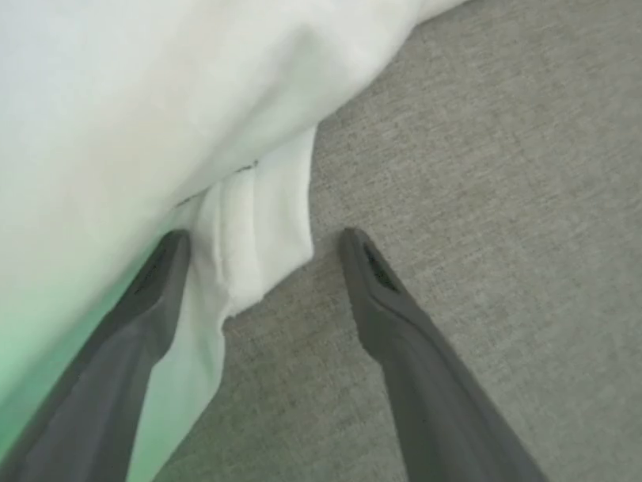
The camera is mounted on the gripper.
how far away is the surface at <453, 467> from the camera in this shot
In cm, please. Answer: 6.3 cm
How far does the surface at <434, 445> lie from the point of view of this shot, in cm? Answer: 6.7 cm
Let me know the depth of the surface at <455, 429>. In cm, please. Answer: 6.7 cm
